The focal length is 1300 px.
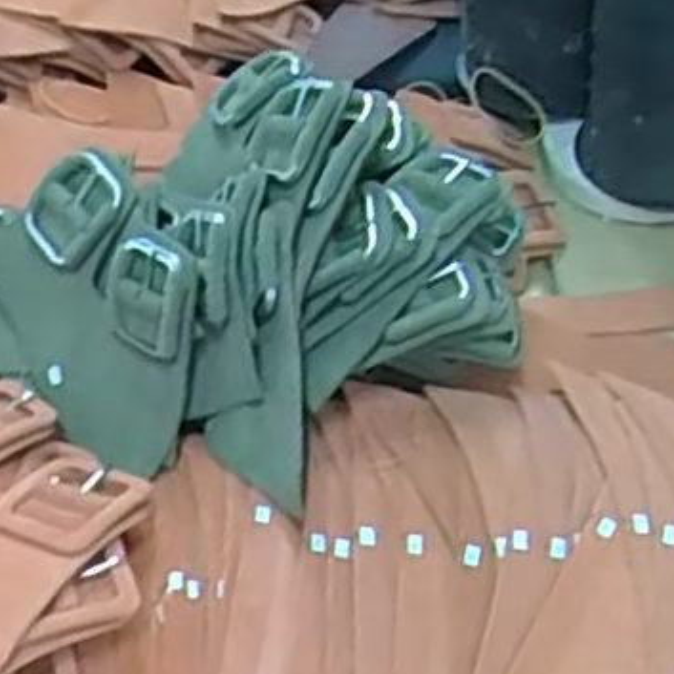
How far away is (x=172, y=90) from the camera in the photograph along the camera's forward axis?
2.404 ft

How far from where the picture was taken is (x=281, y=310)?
0.507 meters

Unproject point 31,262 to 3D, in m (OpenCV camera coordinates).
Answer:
(-0.136, -0.033, 0.578)

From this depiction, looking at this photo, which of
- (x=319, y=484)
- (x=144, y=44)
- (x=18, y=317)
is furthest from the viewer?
(x=144, y=44)

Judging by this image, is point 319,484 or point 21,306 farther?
point 21,306

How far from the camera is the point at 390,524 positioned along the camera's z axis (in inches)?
19.41

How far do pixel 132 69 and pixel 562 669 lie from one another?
1.422 ft

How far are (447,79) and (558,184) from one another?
101mm

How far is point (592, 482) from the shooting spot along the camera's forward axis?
0.502 metres

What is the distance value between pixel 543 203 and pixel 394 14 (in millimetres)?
185

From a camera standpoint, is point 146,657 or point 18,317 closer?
point 146,657

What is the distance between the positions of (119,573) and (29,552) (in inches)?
1.32

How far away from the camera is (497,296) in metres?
0.528

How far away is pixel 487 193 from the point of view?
52.7cm

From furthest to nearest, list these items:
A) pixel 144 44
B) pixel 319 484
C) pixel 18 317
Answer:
pixel 144 44 → pixel 18 317 → pixel 319 484

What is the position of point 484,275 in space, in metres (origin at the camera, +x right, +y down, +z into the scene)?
(0.060, -0.025, 0.526)

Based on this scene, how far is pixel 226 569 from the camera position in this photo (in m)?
0.492

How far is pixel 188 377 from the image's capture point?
0.528 metres

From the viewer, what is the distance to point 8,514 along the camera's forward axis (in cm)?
49.0

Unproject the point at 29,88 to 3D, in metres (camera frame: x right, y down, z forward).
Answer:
(-0.174, -0.140, 0.734)

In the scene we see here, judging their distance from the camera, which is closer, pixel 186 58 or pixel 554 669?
pixel 554 669

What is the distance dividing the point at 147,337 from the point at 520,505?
16.5 centimetres

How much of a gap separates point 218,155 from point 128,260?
7.6 centimetres
